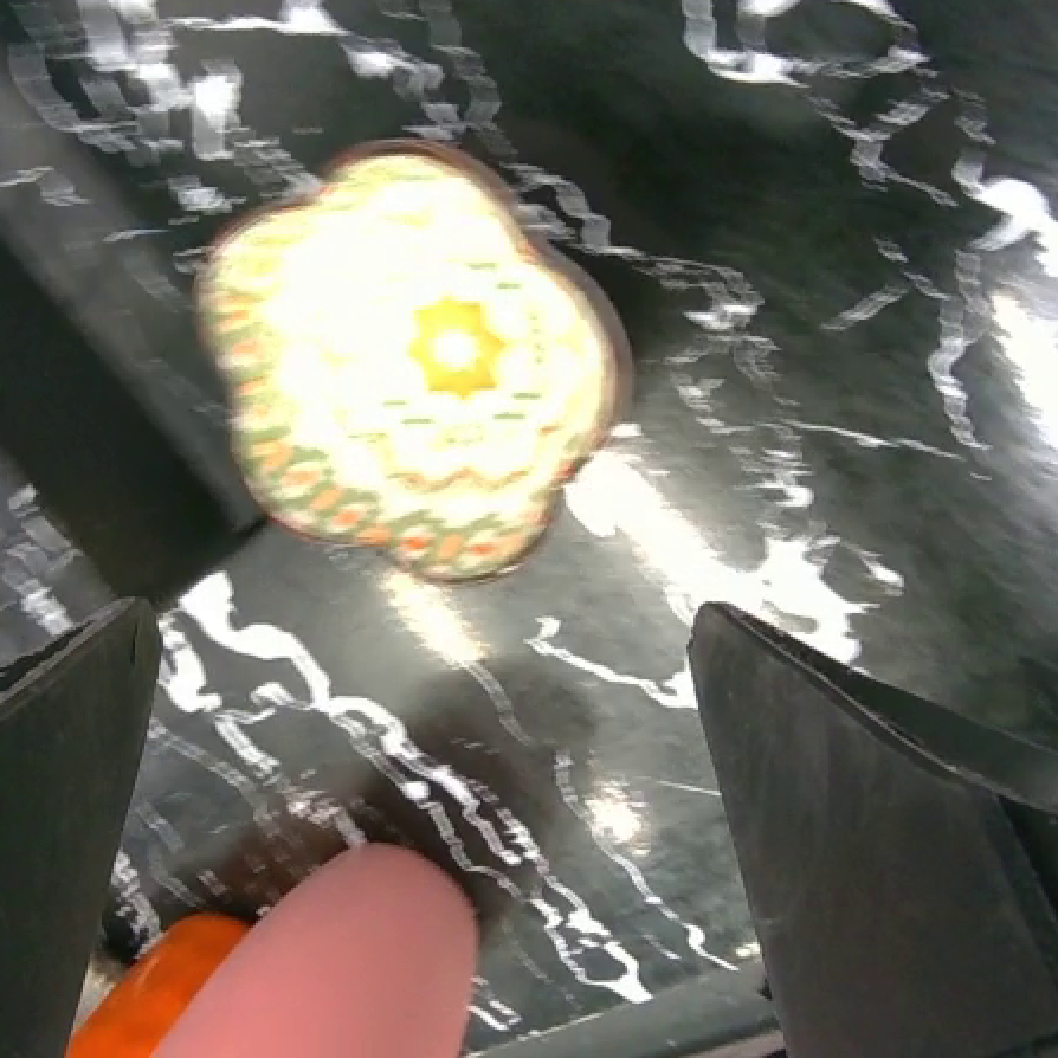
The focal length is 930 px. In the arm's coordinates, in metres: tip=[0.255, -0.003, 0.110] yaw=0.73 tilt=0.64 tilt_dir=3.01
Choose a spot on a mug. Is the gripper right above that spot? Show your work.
Mug: pixel (339, 966)
Going straight down, the gripper lands at: (557, 479)
Gap right in the picture ≈ -0.053 m
Gap up in the picture ≈ -0.157 m
Picture right, in the arm's axes = (cos(yaw), sin(yaw)) = (cos(0.73), sin(0.73)) = (0.745, 0.667)
Picture up, in the arm's axes = (-sin(yaw), cos(yaw)) = (-0.667, 0.745)
Move = gap right × picture right + gap up × picture up = -0.053 × (0.745, 0.667) + (-0.157) × (-0.667, 0.745) = (0.065, -0.152) m
New position = tip + move = (0.255, -0.003) + (0.065, -0.152) = (0.320, -0.155) m
Length of the move = √(0.065² + (-0.152)²) = 0.165 m
Lined up (within 0.02 m)? 0.165 ≥ 0.02, so no
